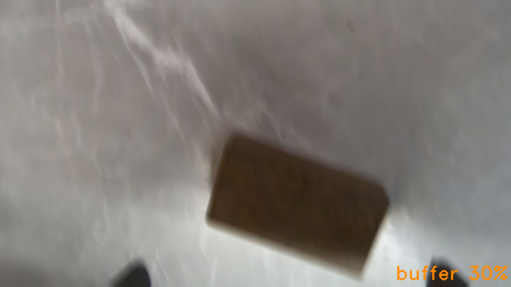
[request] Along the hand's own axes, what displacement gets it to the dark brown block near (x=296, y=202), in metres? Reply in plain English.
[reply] Estimate: 0.004 meters to the right, 0.008 meters up and 0.022 meters forward.
